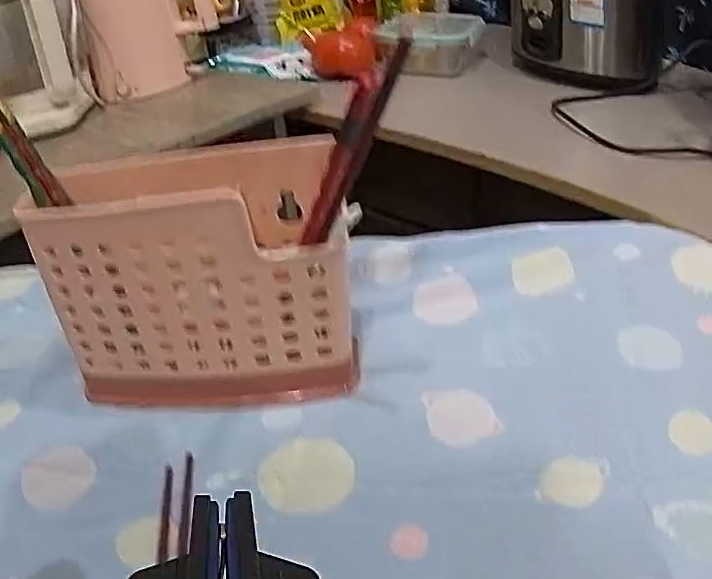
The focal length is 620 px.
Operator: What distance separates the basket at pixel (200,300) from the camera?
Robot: The scene depth at the basket at pixel (200,300) is 13.5 inches.
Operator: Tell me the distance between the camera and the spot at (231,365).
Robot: From the viewpoint of this photo, the spot at (231,365) is 14.7 inches away.
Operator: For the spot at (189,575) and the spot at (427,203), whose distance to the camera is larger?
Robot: Measured from the camera, the farther of the spot at (189,575) and the spot at (427,203) is the spot at (427,203).
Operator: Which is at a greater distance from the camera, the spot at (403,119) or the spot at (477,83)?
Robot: Of the spot at (403,119) and the spot at (477,83), the one with the larger depth is the spot at (477,83).
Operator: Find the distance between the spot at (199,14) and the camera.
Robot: The scene depth at the spot at (199,14) is 31.6 inches.
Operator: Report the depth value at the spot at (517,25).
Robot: Relative to the camera, the spot at (517,25) sits at a depth of 33.7 inches.
